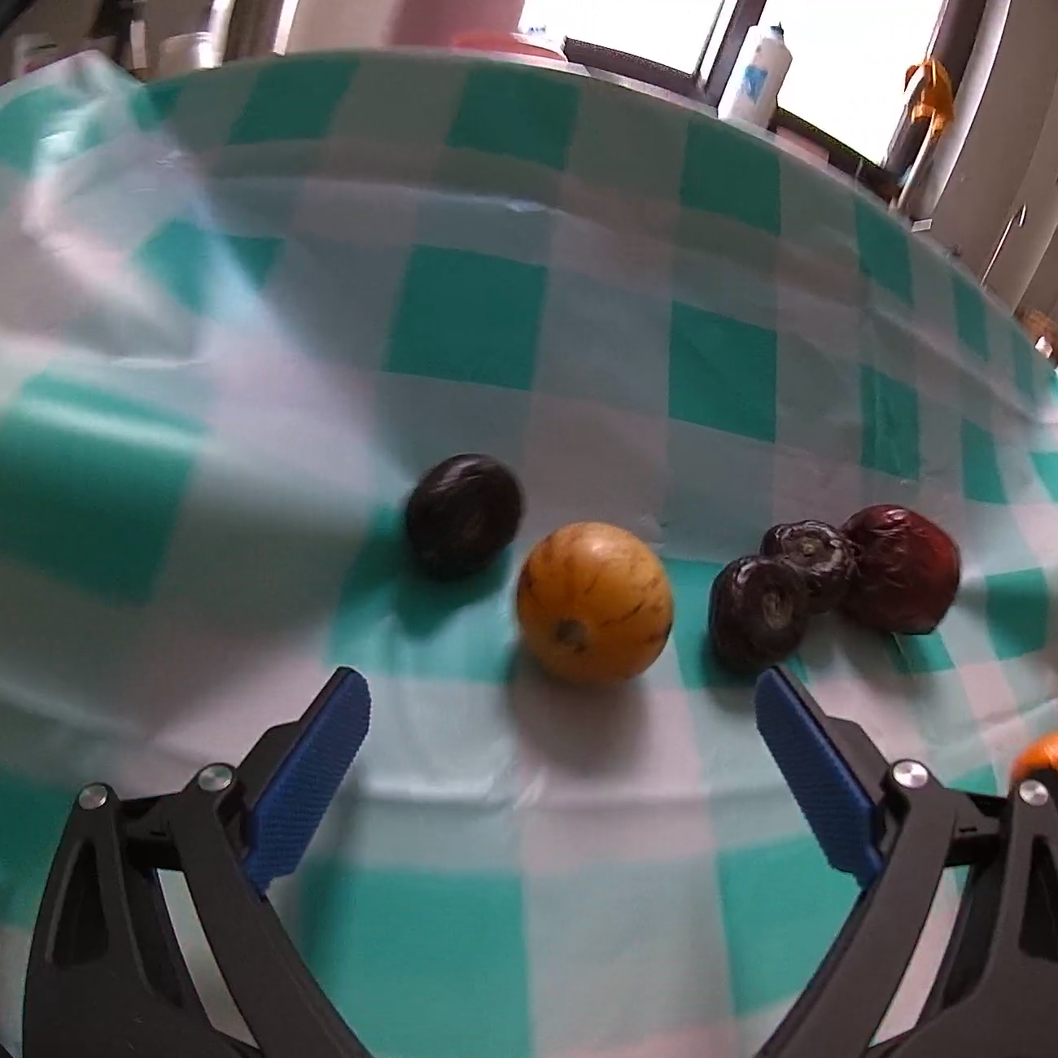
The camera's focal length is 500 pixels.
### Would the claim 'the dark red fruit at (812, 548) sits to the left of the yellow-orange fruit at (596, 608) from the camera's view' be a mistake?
Yes

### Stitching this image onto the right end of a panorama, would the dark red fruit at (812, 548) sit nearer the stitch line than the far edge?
No

